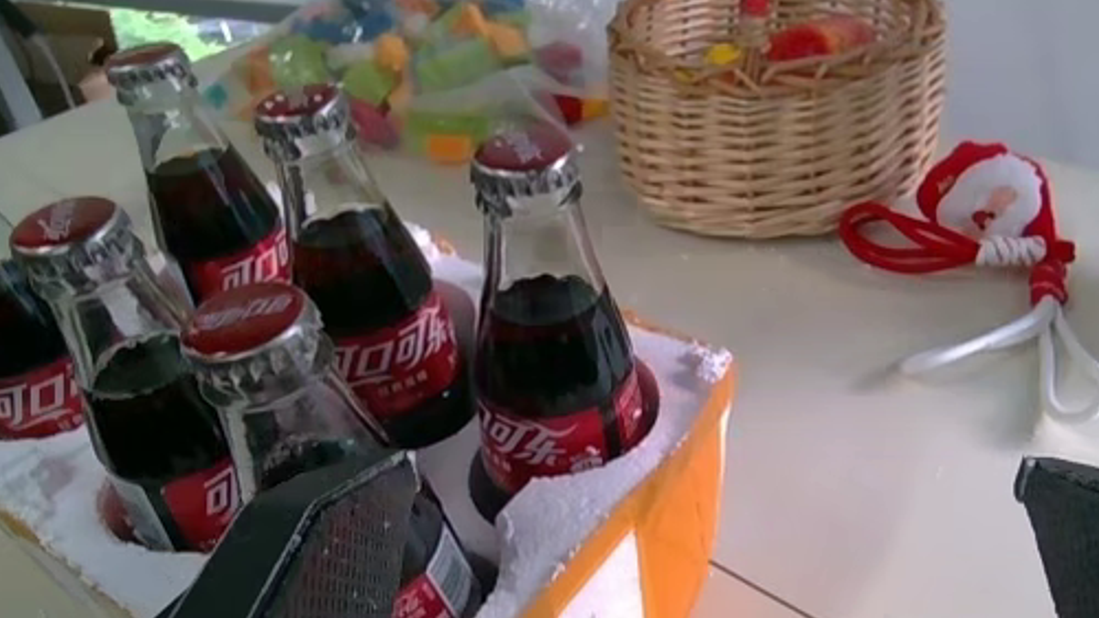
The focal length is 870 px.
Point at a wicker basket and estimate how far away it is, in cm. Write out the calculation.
Position in the image: (757, 150)
Endpoints: (613, 107), (944, 80)
Size in pixels = sqrt((944 - 613)^2 + (107 - 80)^2) = 332 px
True size: about 18.6 cm
Distance from the camera = focal length * true size / size in pixels = 870 * 18.6 / 332 = 48.7 cm
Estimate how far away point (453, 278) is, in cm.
32.1
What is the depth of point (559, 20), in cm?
61.0
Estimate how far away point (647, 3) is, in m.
0.538
